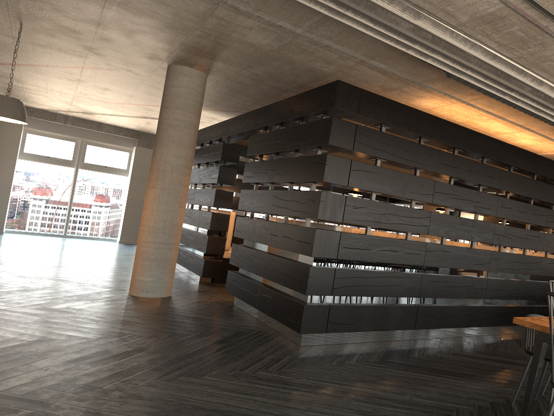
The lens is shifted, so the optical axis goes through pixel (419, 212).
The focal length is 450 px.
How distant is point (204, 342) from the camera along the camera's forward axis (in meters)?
4.26

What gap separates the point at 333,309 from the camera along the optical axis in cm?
472

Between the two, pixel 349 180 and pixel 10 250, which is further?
pixel 10 250

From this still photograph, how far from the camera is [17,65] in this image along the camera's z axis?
716 centimetres

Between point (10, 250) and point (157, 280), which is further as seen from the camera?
point (10, 250)

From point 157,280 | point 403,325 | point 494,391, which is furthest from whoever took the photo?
point 157,280

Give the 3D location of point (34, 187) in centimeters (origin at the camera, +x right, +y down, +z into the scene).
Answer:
(-977, -63, 1142)

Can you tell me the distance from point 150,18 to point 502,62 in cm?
366

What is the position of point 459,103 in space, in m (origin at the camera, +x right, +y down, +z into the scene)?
(0.52, -1.46, 6.06)

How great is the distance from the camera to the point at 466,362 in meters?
4.79

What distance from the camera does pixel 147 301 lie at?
18.4ft

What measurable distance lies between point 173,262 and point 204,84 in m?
2.50

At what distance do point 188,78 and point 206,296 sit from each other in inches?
120

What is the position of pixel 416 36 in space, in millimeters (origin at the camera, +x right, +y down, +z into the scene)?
(-29, -1291, 3295)

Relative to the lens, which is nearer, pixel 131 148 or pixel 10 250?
pixel 10 250

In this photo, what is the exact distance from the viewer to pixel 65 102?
31.9 feet

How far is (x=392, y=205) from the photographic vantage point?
5150 millimetres

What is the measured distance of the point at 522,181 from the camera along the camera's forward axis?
21.9ft

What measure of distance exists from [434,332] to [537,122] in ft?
10.7

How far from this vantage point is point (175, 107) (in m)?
6.00

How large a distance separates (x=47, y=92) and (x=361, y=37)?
8.19 meters

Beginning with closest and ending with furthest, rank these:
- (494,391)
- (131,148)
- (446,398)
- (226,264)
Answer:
1. (446,398)
2. (494,391)
3. (226,264)
4. (131,148)

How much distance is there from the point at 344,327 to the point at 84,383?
91.5 inches
